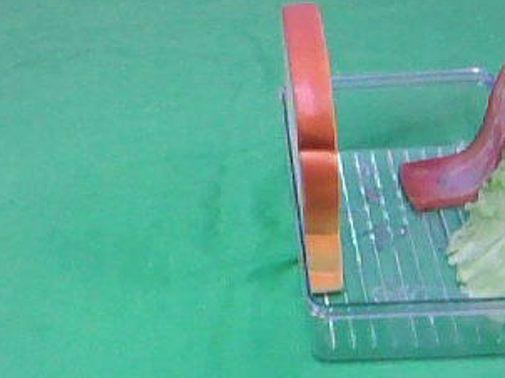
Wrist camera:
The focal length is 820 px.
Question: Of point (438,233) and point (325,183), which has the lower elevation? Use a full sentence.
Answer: The one that's lower is point (438,233).

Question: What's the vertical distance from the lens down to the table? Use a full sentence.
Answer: The lens's height over the table is 36.1 centimeters.

